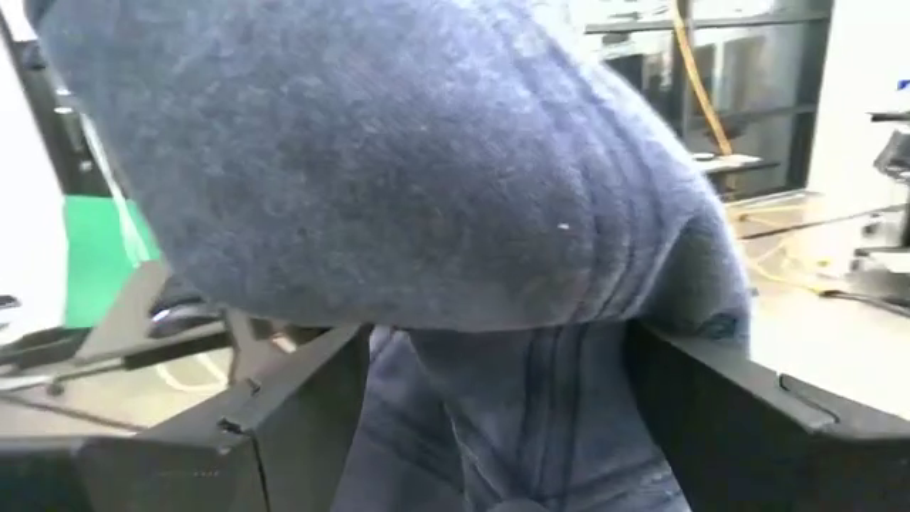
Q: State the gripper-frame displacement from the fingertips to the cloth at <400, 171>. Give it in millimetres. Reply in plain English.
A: You'd move 20 mm left, 43 mm up and 27 mm back.
